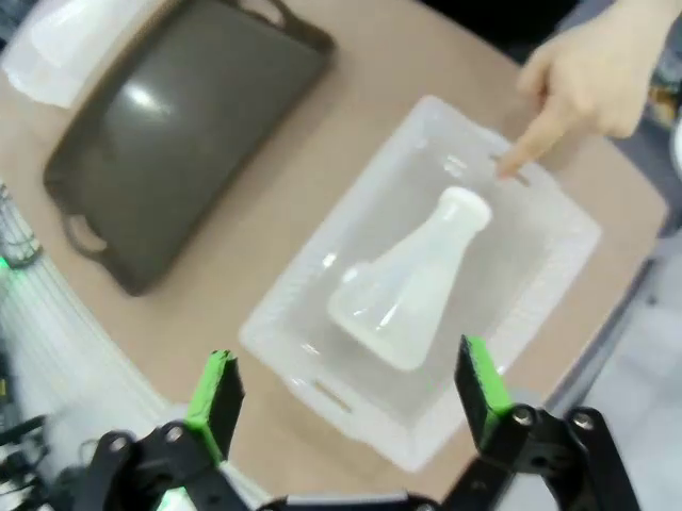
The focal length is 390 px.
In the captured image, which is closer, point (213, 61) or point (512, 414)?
point (512, 414)

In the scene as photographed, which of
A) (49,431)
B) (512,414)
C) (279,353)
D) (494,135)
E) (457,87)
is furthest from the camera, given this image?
(49,431)

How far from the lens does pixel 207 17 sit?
0.45m

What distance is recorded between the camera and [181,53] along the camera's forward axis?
17.66 inches

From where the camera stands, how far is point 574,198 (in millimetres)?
382

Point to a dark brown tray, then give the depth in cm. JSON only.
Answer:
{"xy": [182, 128], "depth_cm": 44.3}

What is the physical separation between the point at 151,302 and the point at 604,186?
0.57 metres

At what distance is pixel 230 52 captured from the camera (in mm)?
438

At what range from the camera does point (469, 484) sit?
0.08 metres

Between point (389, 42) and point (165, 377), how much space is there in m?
0.50

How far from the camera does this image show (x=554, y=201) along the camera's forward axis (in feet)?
1.06

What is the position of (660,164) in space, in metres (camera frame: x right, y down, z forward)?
(1.200, -0.375, 1.070)

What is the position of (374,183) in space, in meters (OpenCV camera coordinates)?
(0.032, -0.079, 0.375)

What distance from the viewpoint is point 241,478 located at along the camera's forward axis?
1.905 ft

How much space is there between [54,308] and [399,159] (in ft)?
2.33

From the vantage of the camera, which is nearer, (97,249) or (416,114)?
(416,114)

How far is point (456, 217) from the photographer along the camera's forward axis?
35.3 centimetres

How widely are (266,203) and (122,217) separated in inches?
8.15
